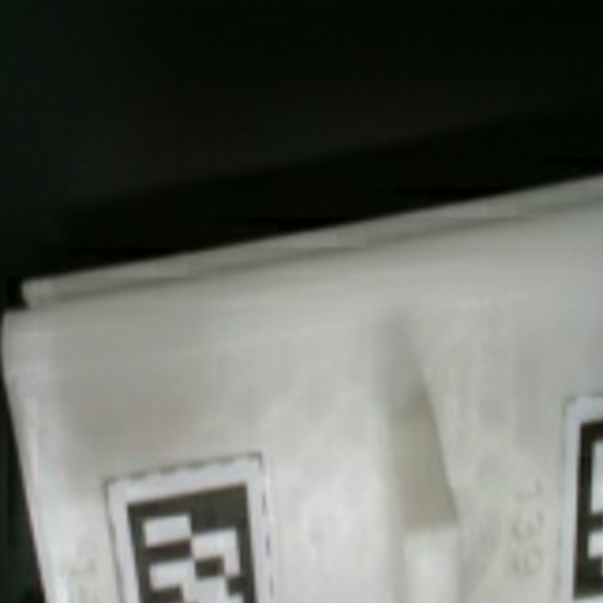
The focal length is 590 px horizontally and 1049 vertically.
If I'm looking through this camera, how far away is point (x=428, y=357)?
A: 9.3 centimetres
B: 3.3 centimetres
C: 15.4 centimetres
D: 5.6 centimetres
A: 9.3 centimetres
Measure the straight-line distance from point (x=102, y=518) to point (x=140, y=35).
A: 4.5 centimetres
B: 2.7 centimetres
A: 4.5 centimetres
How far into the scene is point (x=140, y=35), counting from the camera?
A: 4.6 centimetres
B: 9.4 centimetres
B: 9.4 centimetres
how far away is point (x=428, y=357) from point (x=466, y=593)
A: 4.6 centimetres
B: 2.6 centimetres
B: 2.6 centimetres
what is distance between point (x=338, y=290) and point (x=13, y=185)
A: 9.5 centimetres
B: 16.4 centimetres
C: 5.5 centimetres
C: 5.5 centimetres
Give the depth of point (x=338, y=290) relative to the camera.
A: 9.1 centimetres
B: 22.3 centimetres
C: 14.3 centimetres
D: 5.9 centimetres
A: 9.1 centimetres
